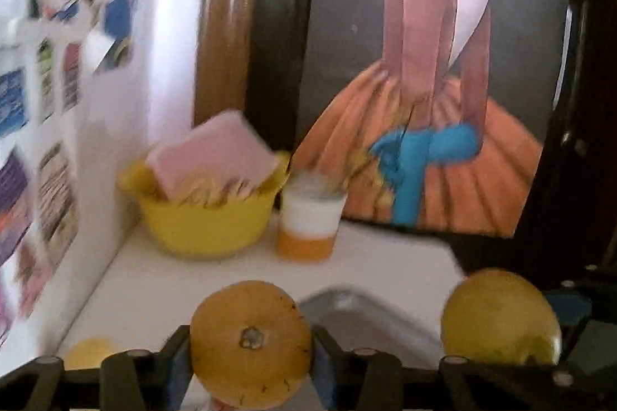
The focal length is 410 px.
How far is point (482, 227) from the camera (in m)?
0.889
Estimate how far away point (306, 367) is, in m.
0.133
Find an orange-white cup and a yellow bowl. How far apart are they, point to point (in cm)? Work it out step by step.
Orange-white cup: at (310, 206), depth ~ 49.5 cm
Yellow bowl: at (193, 231), depth ~ 47.6 cm
Difference in the image plane ~ 14.2 cm
Depth difference = 49.5 - 47.6 = 1.9 cm
Total distance = sqrt(difference in the image plane**2 + depth difference**2) = sqrt(14.2**2 + 1.9**2) = 14.3 cm
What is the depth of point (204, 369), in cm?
13.2
